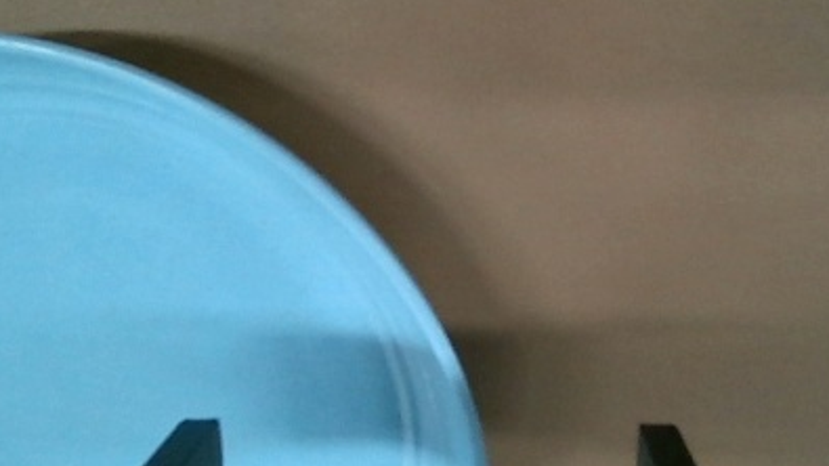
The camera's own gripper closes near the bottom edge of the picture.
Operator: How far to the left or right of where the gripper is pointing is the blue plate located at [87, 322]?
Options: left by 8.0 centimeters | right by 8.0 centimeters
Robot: left by 8.0 centimeters
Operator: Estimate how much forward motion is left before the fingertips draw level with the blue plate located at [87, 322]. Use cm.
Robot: 2.2 centimeters
